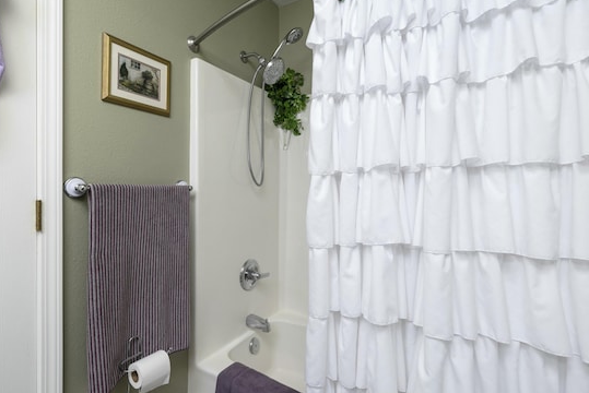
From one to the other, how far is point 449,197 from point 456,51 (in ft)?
1.25

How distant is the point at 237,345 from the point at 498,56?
1547mm

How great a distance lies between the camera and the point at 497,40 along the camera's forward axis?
0.73m

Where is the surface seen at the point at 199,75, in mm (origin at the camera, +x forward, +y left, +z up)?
(1196, 432, 543)

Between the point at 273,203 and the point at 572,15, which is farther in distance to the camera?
the point at 273,203

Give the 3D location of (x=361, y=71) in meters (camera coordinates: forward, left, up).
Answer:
(0.87, -0.20, 0.39)

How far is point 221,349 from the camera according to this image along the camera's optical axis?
52.9 inches

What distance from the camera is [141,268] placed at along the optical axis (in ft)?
3.02

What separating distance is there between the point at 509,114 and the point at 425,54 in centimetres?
27

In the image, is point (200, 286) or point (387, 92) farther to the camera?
point (200, 286)

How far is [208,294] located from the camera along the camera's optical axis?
1281 millimetres

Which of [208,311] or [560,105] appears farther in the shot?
[208,311]

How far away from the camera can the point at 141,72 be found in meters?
0.98

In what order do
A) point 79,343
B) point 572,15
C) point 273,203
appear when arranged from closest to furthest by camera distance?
point 572,15 < point 79,343 < point 273,203

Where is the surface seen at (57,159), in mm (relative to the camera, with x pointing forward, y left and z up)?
(749, 693, 107)

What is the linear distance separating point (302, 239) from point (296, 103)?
33.6 inches

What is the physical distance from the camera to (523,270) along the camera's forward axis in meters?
0.74

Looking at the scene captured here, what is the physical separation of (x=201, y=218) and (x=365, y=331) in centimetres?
80

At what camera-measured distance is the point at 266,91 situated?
165 centimetres

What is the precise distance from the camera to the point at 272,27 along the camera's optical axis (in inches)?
70.1

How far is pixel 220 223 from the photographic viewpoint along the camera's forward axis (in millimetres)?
1340

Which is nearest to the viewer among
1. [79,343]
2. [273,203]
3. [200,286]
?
[79,343]

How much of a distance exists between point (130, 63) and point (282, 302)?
1.58m
